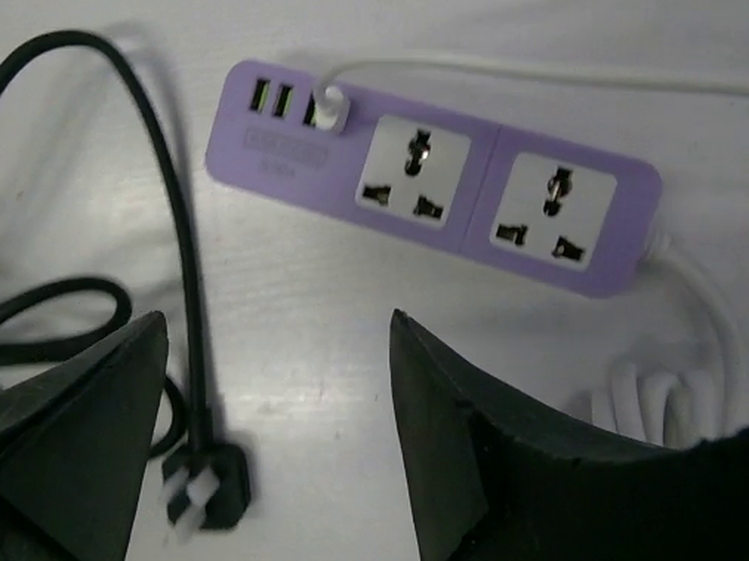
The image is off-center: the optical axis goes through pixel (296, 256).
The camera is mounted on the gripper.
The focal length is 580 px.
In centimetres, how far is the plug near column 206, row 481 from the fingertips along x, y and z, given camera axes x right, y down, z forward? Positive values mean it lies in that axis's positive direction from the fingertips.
[-3.2, 7.5, 9.3]
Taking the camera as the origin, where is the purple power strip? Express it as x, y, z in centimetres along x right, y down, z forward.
[-1.0, -3.9, 22.0]
